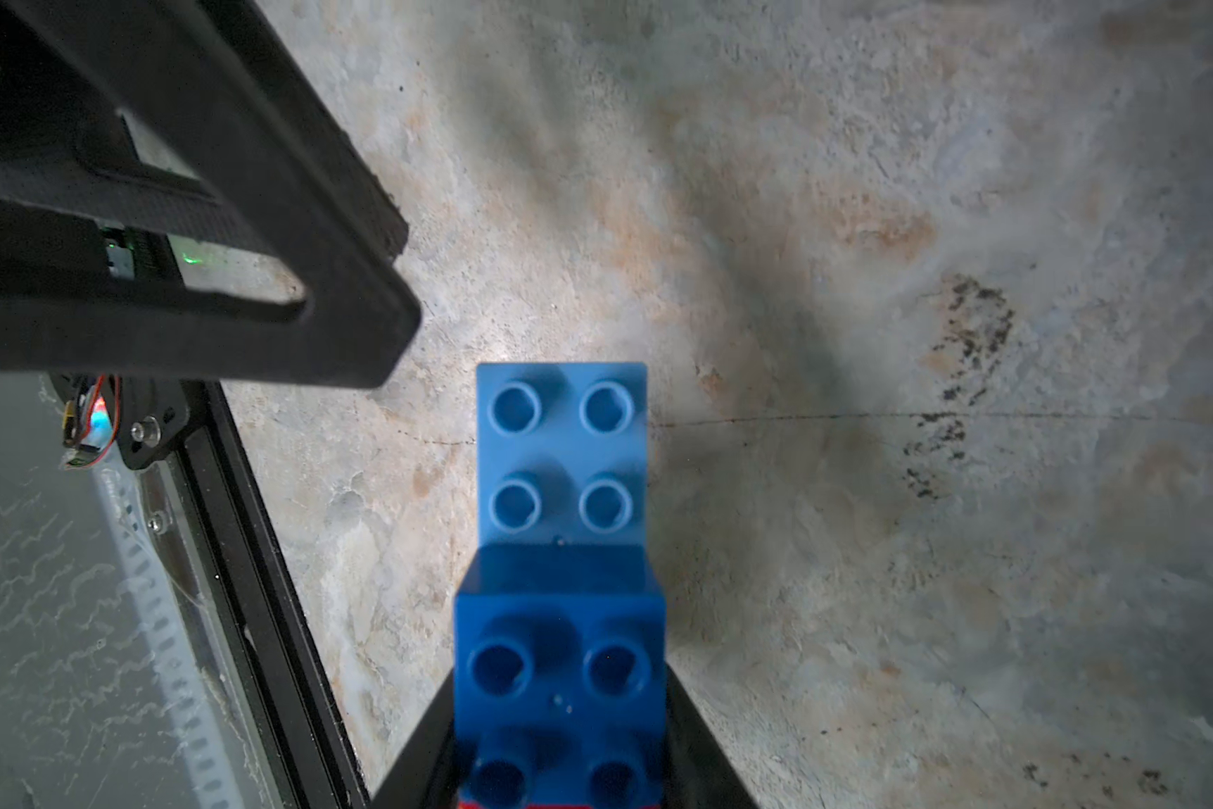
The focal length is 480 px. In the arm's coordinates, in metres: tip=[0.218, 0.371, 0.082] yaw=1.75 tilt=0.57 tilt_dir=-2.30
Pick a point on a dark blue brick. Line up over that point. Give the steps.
Dark blue brick: pixel (561, 680)
Going straight down, the gripper lands at: (549, 689)
Gap right in the image ~ 0.010 m
Gap up in the image ~ 0.014 m
Image right, in the arm's axes = (cos(yaw), sin(yaw)) = (cos(1.75), sin(1.75)) = (-0.178, 0.984)
Image up, in the arm's axes = (-sin(yaw), cos(yaw)) = (-0.984, -0.178)
Move = gap right * image right + gap up * image up = 0.010 * (-0.178, 0.984) + 0.014 * (-0.984, -0.178) = (-0.016, 0.007) m
New position = tip + move = (0.218, 0.371) + (-0.016, 0.007) = (0.202, 0.378) m
Length of the move = sqrt((-0.016)**2 + 0.007**2) = 0.017 m
Already lined up (within 0.02 m)? 0.017 < 0.02, so yes
